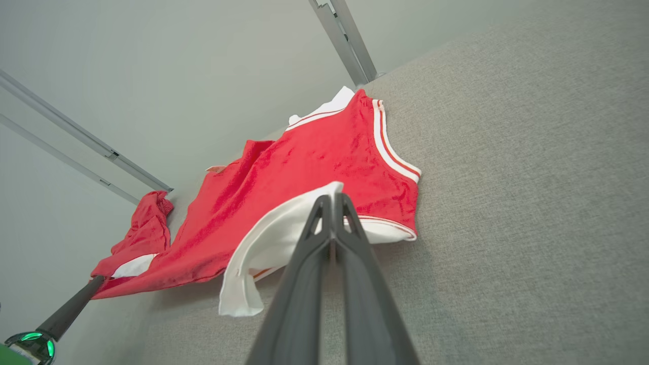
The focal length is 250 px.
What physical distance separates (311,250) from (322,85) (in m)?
0.76

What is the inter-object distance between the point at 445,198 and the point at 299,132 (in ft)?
0.87

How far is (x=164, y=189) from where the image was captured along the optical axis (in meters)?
1.16

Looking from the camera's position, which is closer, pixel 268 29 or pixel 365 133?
pixel 365 133

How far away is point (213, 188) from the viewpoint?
48.3 cm

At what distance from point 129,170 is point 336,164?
113.3 centimetres

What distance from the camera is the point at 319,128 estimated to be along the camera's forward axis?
39.9cm

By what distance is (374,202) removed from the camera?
0.801ft

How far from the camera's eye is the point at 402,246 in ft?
0.72

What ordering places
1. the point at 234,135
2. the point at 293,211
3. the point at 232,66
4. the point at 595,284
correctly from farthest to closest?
the point at 234,135 > the point at 232,66 > the point at 595,284 > the point at 293,211

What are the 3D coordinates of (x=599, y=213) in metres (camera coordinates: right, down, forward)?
(0.186, 0.022, 0.162)

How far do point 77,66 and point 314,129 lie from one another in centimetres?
90.4

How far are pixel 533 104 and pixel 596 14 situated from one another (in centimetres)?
17.3

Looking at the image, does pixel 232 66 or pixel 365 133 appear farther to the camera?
pixel 232 66

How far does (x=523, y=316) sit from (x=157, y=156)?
3.963ft

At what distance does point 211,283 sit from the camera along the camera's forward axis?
0.33 m

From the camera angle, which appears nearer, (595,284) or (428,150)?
(595,284)

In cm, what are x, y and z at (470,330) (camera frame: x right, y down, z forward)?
(9.9, 10.1, 16.7)

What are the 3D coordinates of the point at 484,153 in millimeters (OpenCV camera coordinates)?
(149, -26, 231)

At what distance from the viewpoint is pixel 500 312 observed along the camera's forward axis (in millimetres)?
164

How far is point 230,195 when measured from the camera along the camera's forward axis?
1.374ft

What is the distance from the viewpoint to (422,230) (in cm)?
22.0

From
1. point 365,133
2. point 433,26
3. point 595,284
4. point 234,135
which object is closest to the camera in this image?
point 595,284
